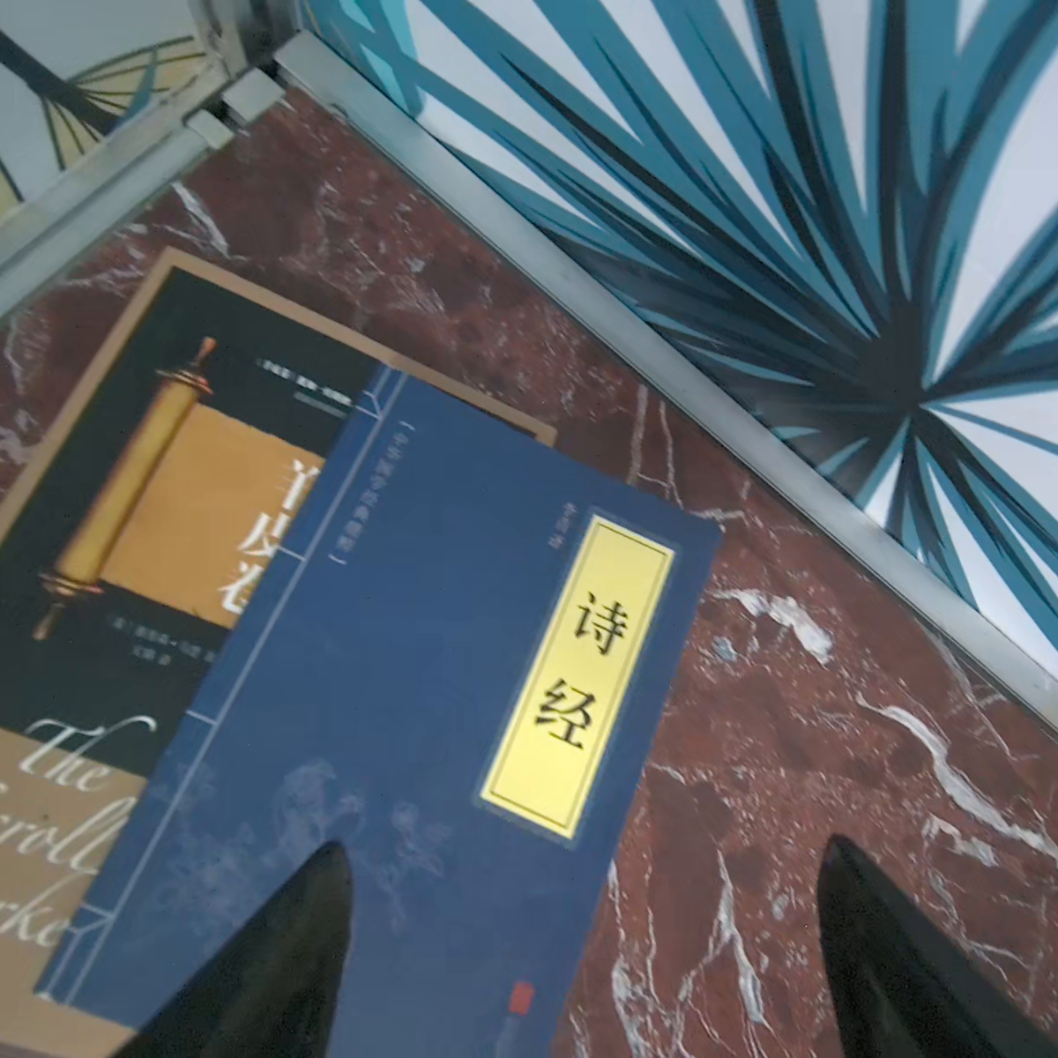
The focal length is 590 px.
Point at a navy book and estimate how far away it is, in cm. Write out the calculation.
Position in the image: (423, 714)
Edges: (207, 676), (607, 870)
Apparent span = sqrt((607 - 207)^2 + (870 - 676)^2) = 445 px
Actual span ≈ 13.0 cm
Distance from the camera = focal length * actual span / apparent span = 590 * 13.0 / 445 = 17.2 cm
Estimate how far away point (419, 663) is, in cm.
18.5
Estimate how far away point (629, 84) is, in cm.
19.7
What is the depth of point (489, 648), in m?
0.19
